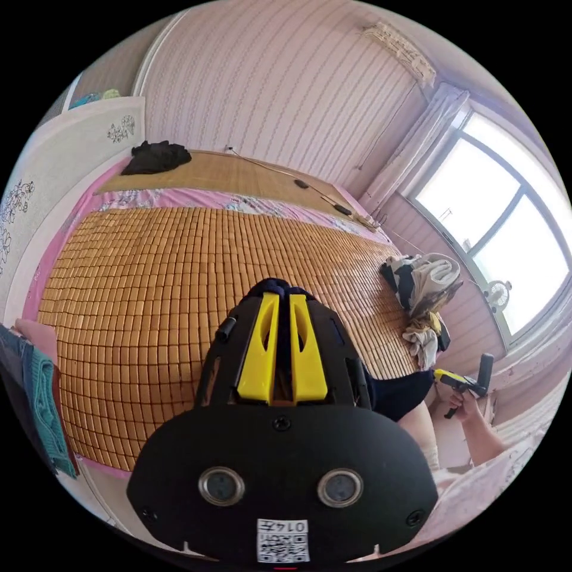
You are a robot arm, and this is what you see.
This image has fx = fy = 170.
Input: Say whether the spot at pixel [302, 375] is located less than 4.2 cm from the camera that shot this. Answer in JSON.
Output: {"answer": false}
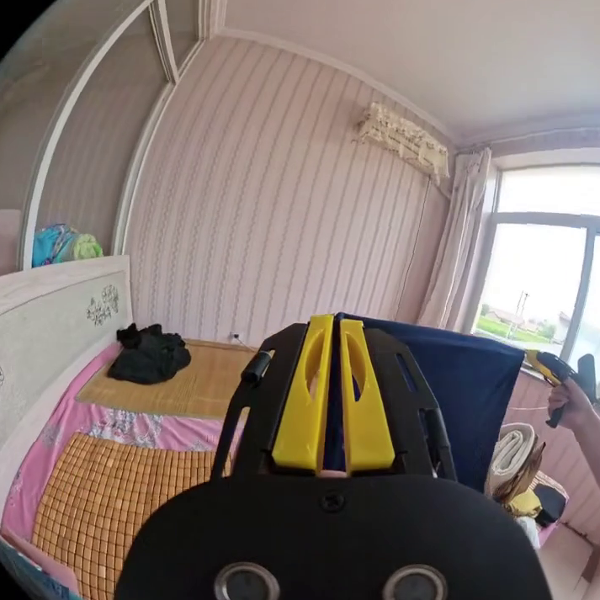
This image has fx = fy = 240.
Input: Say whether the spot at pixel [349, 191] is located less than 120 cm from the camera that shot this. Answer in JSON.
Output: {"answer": false}
